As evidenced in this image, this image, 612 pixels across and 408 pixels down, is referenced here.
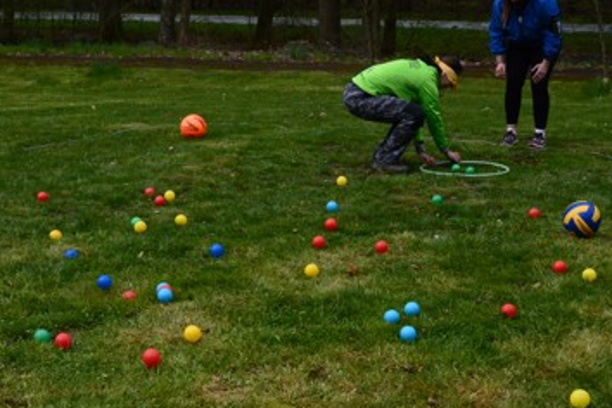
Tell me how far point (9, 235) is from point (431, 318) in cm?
362

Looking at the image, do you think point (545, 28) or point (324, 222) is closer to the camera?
point (324, 222)

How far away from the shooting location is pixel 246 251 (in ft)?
23.7

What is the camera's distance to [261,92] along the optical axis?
17930 mm

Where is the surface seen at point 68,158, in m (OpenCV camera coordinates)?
(-2.72, -0.53, 10.89)

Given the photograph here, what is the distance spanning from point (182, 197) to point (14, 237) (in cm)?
190

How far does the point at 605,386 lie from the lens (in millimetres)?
4958

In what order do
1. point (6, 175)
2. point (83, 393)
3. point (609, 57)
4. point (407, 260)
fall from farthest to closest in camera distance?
1. point (609, 57)
2. point (6, 175)
3. point (407, 260)
4. point (83, 393)

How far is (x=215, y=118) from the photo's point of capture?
45.8 feet

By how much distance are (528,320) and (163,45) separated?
70.9ft

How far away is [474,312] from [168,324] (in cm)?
187

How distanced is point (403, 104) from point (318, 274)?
3.64 m

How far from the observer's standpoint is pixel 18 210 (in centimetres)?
845

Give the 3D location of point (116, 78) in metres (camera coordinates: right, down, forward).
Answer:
(-3.99, -2.63, 20.19)

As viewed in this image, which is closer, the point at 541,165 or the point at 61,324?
the point at 61,324

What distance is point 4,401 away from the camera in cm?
449

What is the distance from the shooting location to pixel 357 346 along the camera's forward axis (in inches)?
212

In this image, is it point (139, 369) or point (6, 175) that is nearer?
point (139, 369)

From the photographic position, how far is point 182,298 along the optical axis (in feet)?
20.1

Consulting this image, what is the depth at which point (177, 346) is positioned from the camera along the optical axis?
17.3 feet

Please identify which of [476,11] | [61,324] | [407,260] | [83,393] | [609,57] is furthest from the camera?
[476,11]

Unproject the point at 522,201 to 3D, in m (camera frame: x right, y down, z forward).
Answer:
(1.94, -0.01, 8.93)

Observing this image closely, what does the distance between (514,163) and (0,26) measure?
2785cm
